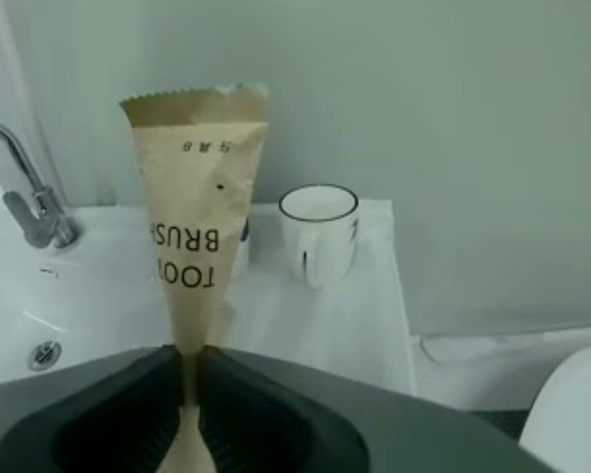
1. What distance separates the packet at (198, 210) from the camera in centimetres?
9.1
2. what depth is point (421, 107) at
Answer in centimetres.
42.0
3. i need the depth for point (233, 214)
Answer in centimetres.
9.5
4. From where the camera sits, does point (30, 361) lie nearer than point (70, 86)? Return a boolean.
True
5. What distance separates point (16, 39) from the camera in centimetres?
38.2
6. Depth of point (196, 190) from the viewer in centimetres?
8.9
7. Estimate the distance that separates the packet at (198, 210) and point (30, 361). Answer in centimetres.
54.0
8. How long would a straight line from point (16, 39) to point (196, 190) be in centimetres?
79.9
